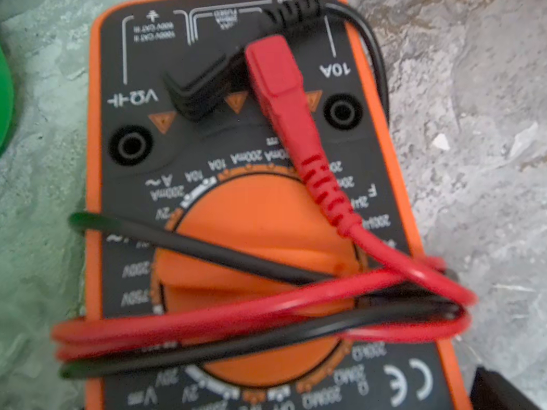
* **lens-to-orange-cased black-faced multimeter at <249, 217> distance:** 7.4 centimetres
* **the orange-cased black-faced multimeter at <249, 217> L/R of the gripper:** Left
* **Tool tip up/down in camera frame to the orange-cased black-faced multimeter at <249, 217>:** Up
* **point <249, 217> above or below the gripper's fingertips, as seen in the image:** Above
